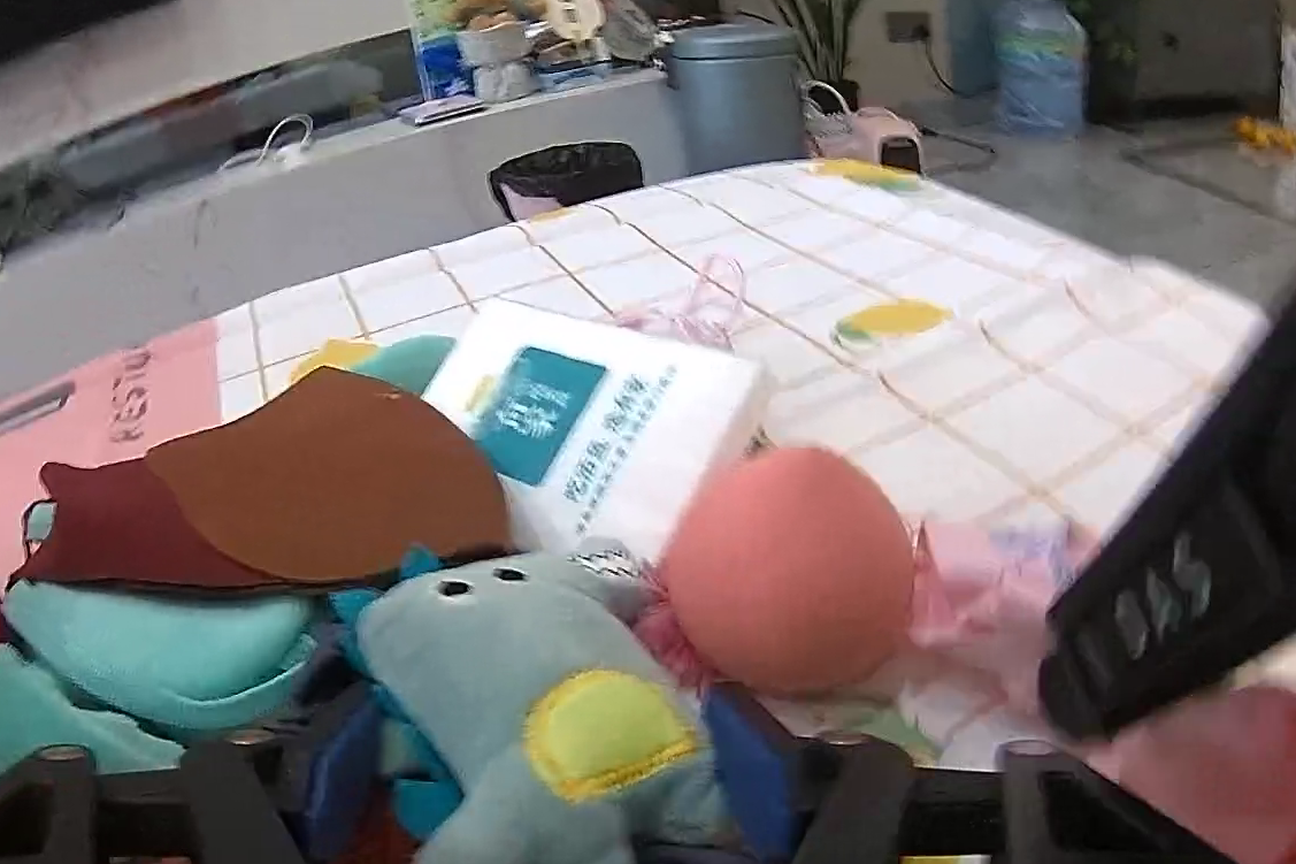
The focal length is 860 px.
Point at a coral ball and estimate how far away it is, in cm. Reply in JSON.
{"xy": [788, 563], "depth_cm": 16.7}
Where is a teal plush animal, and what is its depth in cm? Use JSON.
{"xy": [570, 744], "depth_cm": 12.4}
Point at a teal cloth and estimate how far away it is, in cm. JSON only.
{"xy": [188, 666], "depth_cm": 17.5}
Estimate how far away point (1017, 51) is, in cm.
188.4
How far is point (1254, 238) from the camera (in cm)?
128.2
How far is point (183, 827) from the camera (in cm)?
8.3
